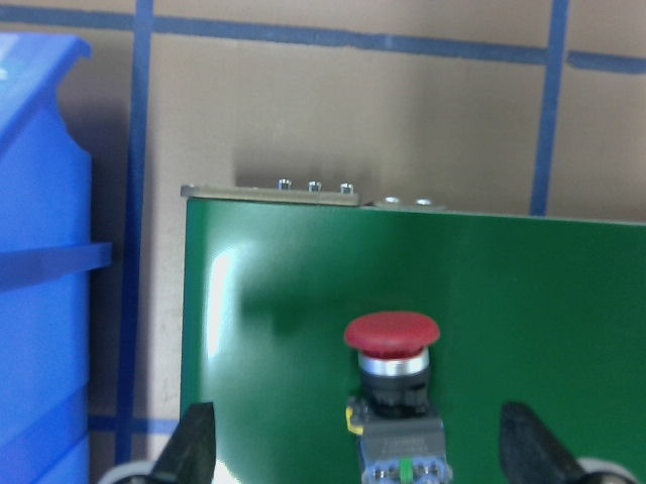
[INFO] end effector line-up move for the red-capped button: Right by 0.6 inches; up by 0.4 inches.
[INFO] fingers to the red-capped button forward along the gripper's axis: 2.0 inches.
